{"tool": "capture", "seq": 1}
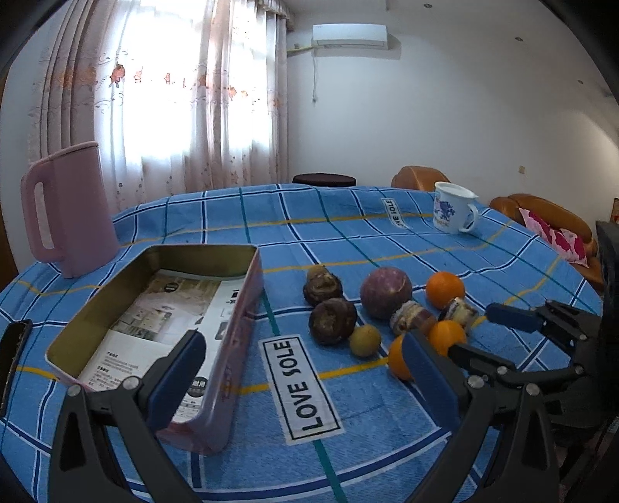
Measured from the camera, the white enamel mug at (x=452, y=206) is 0.41 meters away.
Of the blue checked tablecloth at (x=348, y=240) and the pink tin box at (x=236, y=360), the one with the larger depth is the blue checked tablecloth.
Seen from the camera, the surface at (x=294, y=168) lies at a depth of 2.54 meters.
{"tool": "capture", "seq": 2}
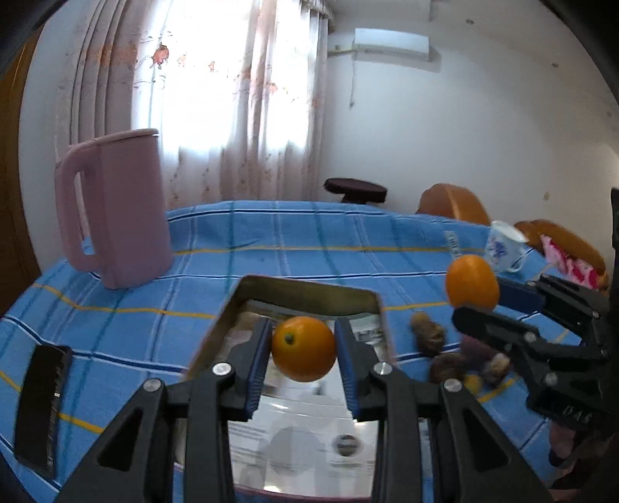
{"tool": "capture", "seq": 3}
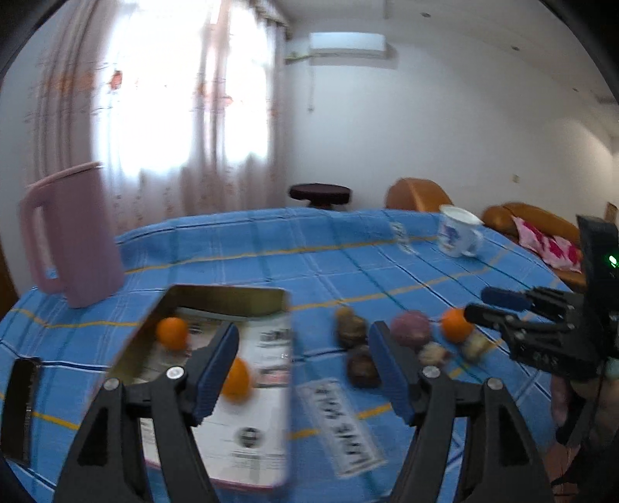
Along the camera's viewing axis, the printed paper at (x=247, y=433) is 0.15 meters out.
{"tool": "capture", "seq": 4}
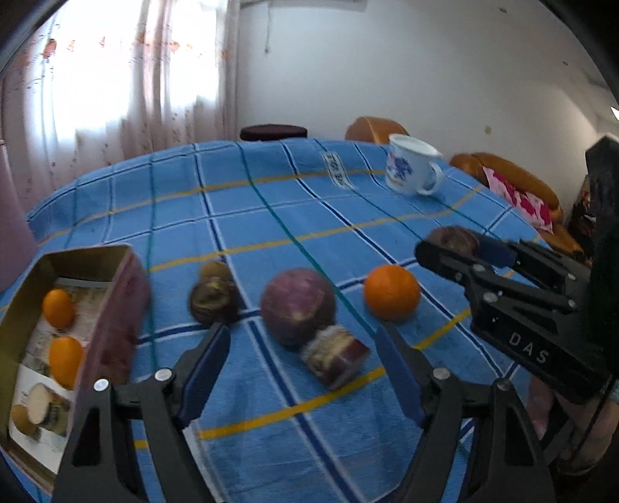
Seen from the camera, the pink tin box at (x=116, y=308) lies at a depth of 0.12 meters.
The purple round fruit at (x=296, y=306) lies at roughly 0.13 meters from the camera.
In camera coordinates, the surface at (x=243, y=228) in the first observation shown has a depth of 0.41 meters.
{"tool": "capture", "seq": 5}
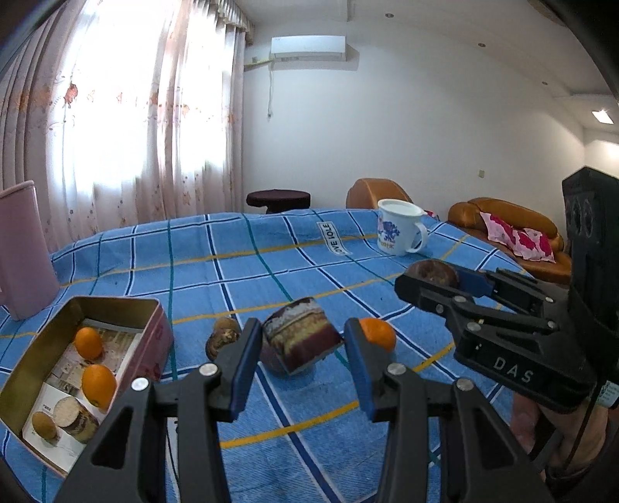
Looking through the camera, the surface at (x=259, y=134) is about 2.29 meters away.
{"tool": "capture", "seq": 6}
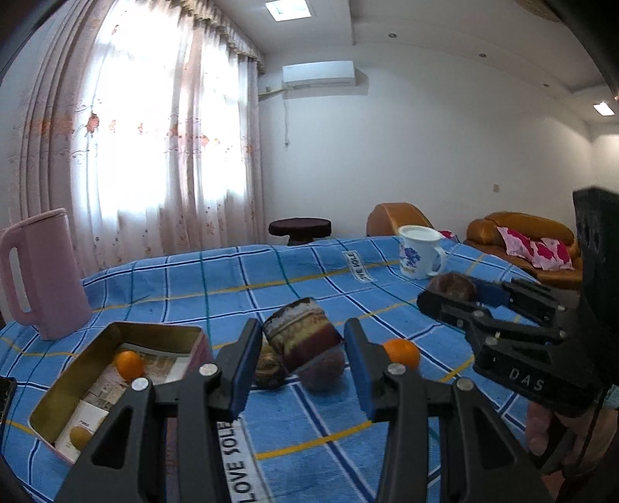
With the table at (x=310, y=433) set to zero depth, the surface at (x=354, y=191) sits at 2.30 meters.
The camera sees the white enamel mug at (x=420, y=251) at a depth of 0.44 meters.
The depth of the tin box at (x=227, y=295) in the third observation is 0.26 meters.
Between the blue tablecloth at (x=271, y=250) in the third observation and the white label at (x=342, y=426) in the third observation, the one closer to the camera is the white label.
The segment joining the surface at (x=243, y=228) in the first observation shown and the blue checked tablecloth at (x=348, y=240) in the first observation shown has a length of 0.18 meters.
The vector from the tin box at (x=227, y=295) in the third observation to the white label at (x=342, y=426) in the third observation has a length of 0.18 meters.
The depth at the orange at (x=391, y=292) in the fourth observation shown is 0.16 meters.
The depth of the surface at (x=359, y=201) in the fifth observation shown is 1.63 meters.
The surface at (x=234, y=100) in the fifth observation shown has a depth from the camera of 1.91 meters.
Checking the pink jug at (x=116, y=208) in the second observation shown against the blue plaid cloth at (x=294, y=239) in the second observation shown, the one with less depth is the pink jug.
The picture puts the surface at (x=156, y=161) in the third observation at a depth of 0.96 meters.
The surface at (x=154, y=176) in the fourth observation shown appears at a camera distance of 0.30 meters.
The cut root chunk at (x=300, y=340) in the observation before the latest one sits 0.10 meters from the camera.
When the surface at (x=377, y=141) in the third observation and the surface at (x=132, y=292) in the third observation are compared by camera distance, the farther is the surface at (x=377, y=141) in the third observation.
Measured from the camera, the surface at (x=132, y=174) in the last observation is 0.95 meters away.
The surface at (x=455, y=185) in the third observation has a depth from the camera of 2.16 meters.
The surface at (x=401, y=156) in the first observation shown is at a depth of 2.19 meters.
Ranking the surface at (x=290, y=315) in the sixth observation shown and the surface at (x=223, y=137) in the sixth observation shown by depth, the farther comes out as the surface at (x=223, y=137) in the sixth observation shown.
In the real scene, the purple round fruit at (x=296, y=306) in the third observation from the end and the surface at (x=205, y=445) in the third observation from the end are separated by 0.10 meters, point to point.
